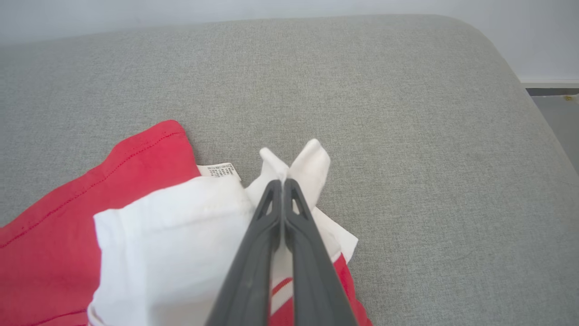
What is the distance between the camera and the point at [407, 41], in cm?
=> 28.4 centimeters
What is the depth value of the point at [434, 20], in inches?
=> 12.6 inches
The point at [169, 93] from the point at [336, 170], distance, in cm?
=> 19.6 centimeters
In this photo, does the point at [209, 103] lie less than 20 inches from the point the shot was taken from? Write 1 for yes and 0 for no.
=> 1
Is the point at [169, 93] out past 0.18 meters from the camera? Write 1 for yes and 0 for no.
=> 1
